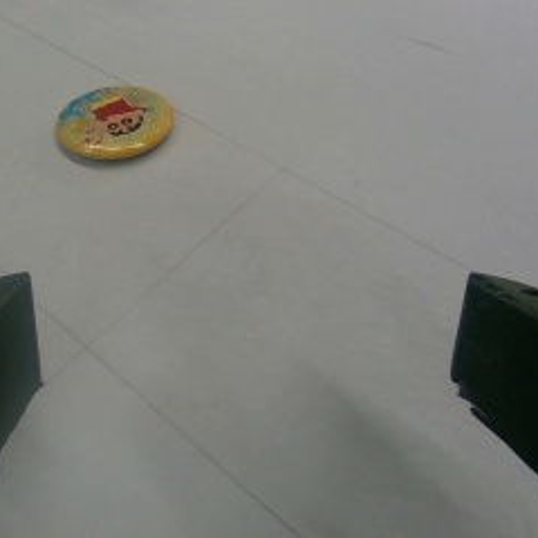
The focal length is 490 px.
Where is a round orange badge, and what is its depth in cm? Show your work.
Position in the image: (113, 124)
Opposite edges: (57, 123), (171, 123)
Size in the image = 171 - 57 = 114 px
Real size ≈ 4.3 cm
Distance = focal length × real size / size in the image = 490 × 4.3 / 114 = 18.5 cm
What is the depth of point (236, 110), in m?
0.194
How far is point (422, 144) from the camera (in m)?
0.182
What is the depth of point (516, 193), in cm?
16.7
